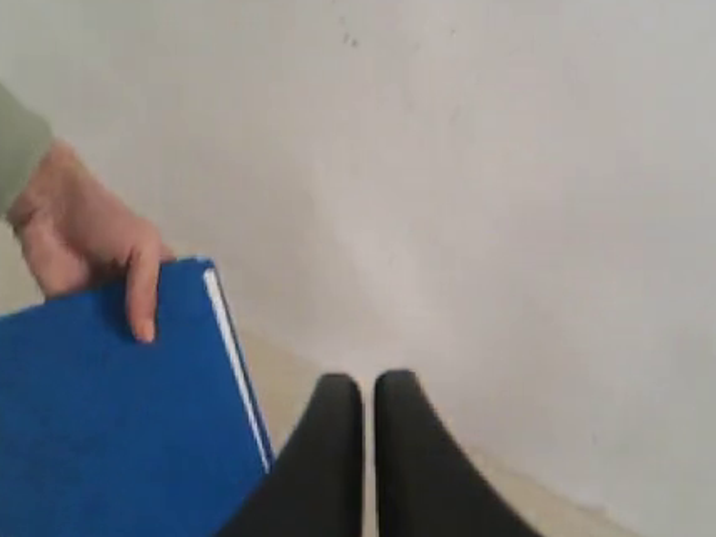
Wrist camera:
<question>binder visible? True or false?</question>
<answer>true</answer>
